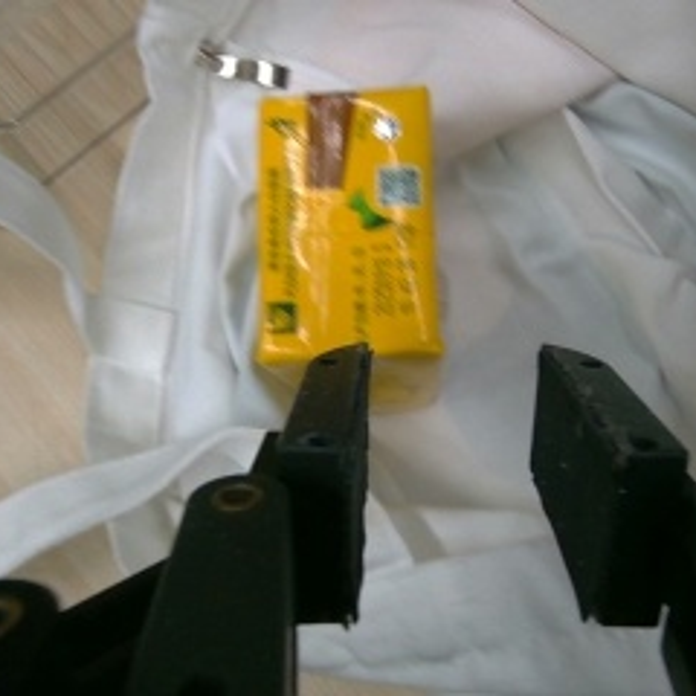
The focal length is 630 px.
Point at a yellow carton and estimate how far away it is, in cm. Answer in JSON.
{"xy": [346, 166], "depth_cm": 13.9}
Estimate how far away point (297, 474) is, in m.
0.073
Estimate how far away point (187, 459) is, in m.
0.189
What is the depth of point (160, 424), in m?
0.228
